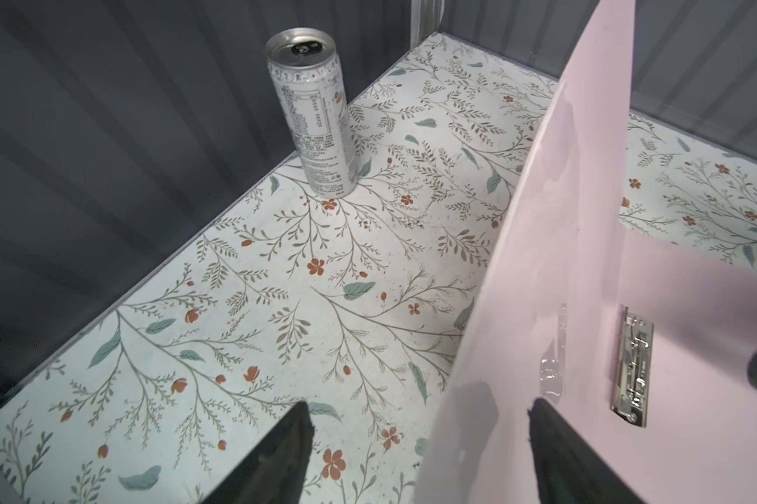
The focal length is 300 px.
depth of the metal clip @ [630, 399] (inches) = 10.2
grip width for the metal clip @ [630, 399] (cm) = 2.9
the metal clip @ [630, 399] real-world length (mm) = 97
